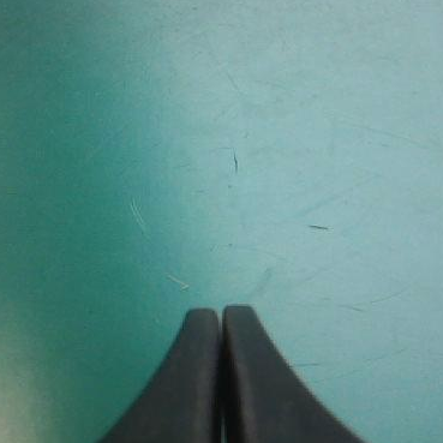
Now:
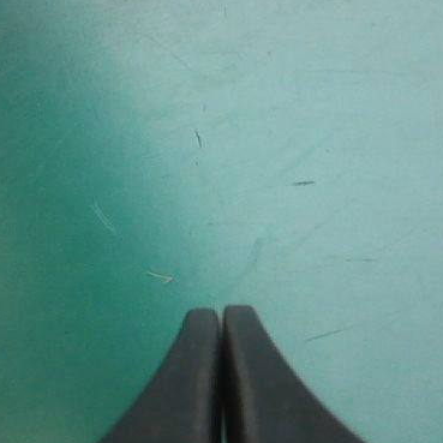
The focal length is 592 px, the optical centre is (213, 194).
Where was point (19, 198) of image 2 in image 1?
[66, 180]
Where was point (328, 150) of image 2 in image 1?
[346, 202]
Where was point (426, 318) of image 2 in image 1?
[393, 370]
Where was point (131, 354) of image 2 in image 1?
[142, 344]
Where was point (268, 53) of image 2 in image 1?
[314, 96]
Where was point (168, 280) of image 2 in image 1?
[185, 287]
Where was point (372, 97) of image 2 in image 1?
[396, 163]
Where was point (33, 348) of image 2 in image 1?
[58, 319]
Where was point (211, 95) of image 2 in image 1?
[255, 124]
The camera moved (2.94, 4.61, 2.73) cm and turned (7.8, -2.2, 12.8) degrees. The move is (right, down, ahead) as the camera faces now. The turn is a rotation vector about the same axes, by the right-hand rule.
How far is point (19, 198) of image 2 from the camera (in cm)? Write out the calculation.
Match in image 1: (66, 180)
Lens distortion: small
Corrected for the turn = (66, 180) rotated by (-7.8, 2.2, -12.8) degrees = (98, 291)
Shift in y = 291 − 198 = 93 px
Pixels from centre = 291 − 194 = 97 px
Depth = (focal length × move down − pixels from centre × move ahead) / shift = (592 × 4.61 − 97 × 2.73) / 93 = (2729.12 − 264.81) / 93 = 2464.31 / 93 = 26.5 cm
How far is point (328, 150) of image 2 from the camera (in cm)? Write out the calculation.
Match in image 1: (346, 202)
Lens distortion: small
Corrected for the turn = (346, 202) rotated by (-7.8, 2.2, -12.8) degrees = (379, 250)
Shift in y = 250 − 150 = 100 px
Pixels from centre = 250 − 194 = 56 px
Depth = (focal length × move down − pixels from centre × move ahead) / shift = (592 × 4.61 − 56 × 2.73) / 100 = (2729.12 − 152.88) / 100 = 2576.24 / 100 = 25.8 cm
